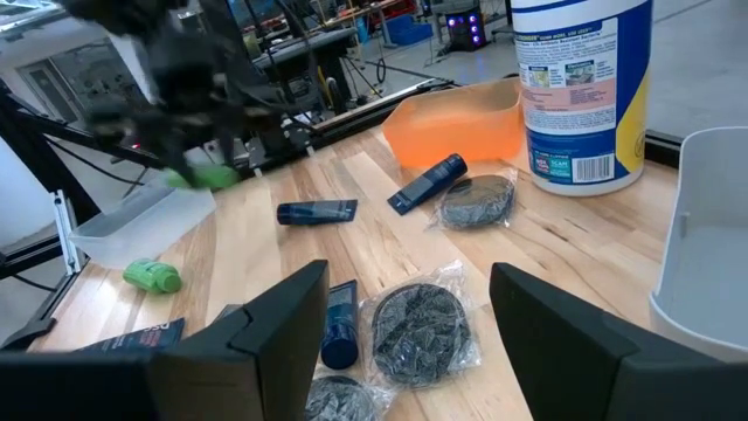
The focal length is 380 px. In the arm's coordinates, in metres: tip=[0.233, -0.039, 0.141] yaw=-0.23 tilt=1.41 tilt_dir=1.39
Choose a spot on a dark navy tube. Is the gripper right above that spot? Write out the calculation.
Dark navy tube: pixel (437, 179)
Going straight down, the gripper lands: below the picture
Offset right in the picture ≈ 0.027 m
Offset up in the picture ≈ 0.334 m
Picture right, in the arm's axes = (cos(yaw), sin(yaw)) = (cos(-0.23), sin(-0.23)) = (0.974, -0.228)
Picture up, in the arm's axes = (-sin(yaw), cos(yaw)) = (0.228, 0.974)
Move = offset right * picture right + offset up * picture up = 0.027 * (0.974, -0.228) + 0.334 * (0.228, 0.974) = (0.102, 0.319) m
New position = tip + move = (0.233, -0.039) + (0.102, 0.319) = (0.335, 0.280) m
Distance to move = sqrt(0.102^2 + 0.319^2) = 0.335 m
Lined up (within 0.02 m)? 0.335 >= 0.02, so no
